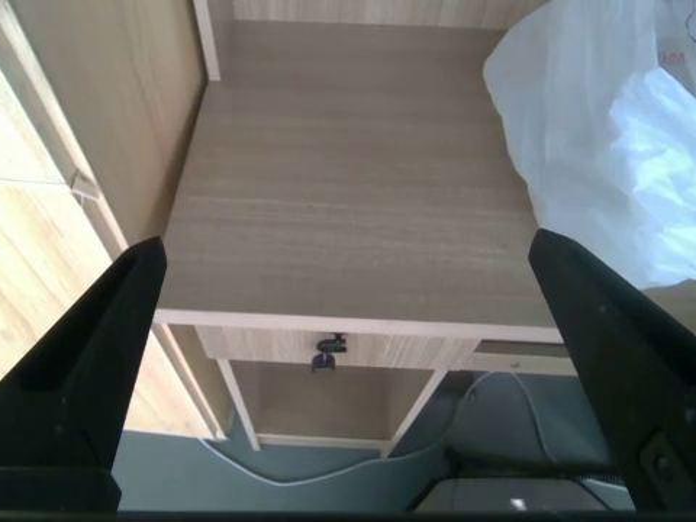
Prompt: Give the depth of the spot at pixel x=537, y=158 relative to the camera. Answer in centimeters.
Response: 47.0 centimeters or so.

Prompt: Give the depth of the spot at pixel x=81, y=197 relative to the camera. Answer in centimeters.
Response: 35.5 centimeters or so.

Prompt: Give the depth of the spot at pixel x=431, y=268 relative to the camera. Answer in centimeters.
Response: 46.4 centimeters or so.

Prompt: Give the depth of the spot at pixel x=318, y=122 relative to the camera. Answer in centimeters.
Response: 57.0 centimeters or so.

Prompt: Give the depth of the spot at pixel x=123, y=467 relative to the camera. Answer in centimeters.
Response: 99.4 centimeters or so.

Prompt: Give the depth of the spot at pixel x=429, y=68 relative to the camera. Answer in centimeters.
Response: 65.3 centimeters or so.

